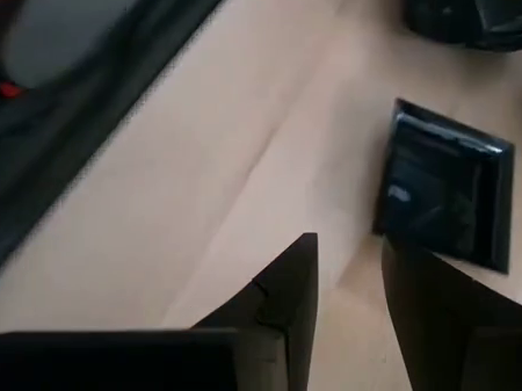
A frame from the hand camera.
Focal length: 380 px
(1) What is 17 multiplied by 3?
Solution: It is 51.
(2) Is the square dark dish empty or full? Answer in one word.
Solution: Empty
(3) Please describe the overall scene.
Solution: A gripper with dark fingers is over a pale, wood-like surface. A glossy, dark square dish sits on the right, with part of another shiny black object above it. A dark band crosses the upper left, with a grey area and a bit of red beyond it, and the picture is rather blurry.
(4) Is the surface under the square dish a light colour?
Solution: Yes, the surface is a pale, wood-like colour.
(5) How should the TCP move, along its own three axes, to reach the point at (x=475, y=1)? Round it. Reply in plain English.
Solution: Seen from the gripper's frame, the fingertips reach the point at (x=475, y=1) by moving 7 centimetres right, 8 centimetres up and 12 centimetres forward.
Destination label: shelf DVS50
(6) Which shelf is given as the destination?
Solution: The destination is shelf DVS50.
